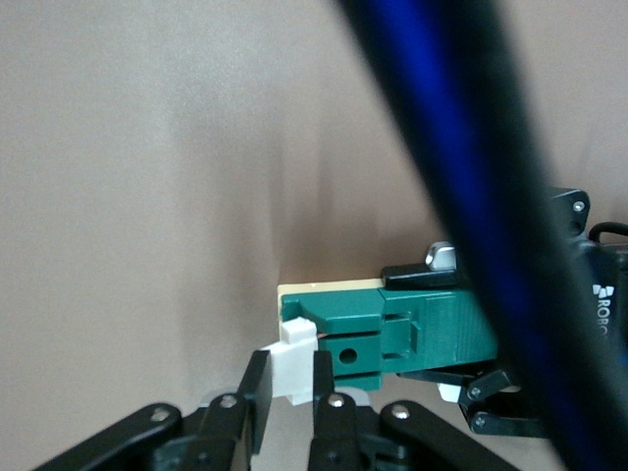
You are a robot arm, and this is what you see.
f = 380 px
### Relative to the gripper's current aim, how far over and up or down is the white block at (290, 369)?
0.0 cm left / 0.3 cm up

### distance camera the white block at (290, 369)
About 16.3 cm

